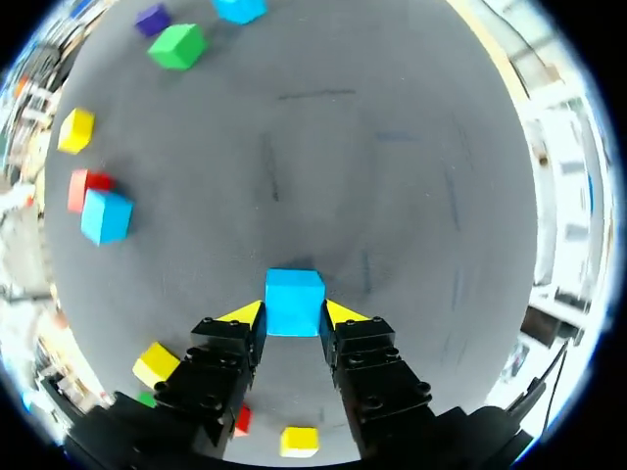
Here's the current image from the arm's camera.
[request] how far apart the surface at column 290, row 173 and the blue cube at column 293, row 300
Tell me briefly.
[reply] They're about 2.8 in apart.
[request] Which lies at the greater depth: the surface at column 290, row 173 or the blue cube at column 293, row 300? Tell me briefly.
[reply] the surface at column 290, row 173
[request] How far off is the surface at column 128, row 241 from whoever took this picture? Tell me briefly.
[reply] Approximately 4.6 in.
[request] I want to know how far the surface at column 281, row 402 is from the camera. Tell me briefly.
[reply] I'd say 5.2 in.
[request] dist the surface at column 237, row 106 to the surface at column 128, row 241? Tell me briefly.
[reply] It's about 5.0 in.
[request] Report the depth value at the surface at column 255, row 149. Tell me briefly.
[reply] 4.6 in.
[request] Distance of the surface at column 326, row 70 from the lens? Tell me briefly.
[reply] It's 4.5 in away.
